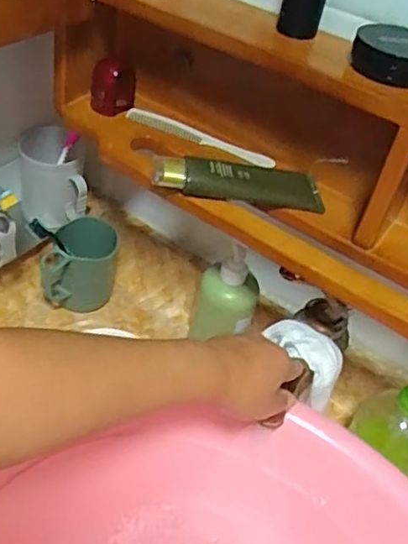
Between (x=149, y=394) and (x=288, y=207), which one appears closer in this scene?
(x=149, y=394)

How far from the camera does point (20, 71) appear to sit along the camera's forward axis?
1.987ft

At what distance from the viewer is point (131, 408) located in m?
0.422

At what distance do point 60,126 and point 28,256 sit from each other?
0.656ft

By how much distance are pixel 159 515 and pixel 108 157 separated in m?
0.378

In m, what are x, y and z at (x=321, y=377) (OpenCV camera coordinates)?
(0.121, 0.107, 0.665)

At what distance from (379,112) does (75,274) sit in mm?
474

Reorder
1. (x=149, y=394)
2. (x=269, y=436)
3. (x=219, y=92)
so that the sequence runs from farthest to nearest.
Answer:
(x=219, y=92) → (x=269, y=436) → (x=149, y=394)

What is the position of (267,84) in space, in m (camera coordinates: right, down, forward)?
(0.082, -0.244, 0.759)

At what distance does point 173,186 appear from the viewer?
0.589 metres

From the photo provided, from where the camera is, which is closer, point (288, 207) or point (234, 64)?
point (288, 207)

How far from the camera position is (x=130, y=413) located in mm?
426

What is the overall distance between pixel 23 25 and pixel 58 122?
0.331 m

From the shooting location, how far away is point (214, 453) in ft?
2.216

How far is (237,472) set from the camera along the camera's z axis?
0.672m

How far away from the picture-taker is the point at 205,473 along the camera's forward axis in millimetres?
672

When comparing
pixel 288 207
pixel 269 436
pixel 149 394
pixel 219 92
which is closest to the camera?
pixel 149 394

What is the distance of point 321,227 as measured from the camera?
59.0cm

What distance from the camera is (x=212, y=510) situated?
2.178ft

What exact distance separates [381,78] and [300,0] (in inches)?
4.18

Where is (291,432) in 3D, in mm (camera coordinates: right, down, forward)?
(90, 166, 673)

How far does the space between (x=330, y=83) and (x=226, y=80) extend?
28.9cm

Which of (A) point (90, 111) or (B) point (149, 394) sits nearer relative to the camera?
(B) point (149, 394)
